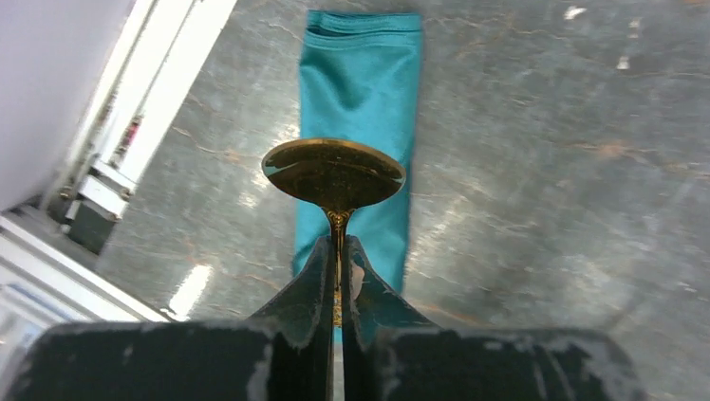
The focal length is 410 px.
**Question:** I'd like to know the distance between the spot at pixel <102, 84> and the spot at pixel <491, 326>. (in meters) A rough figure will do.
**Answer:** 0.39 meters

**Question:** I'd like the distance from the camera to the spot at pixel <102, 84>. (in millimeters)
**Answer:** 342 millimeters

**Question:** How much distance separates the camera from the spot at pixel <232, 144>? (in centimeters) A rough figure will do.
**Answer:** 31 centimeters

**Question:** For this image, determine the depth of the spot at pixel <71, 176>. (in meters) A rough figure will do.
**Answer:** 0.35 meters

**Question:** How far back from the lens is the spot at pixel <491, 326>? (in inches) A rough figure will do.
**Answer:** 14 inches

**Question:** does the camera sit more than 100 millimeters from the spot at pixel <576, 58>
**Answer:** yep

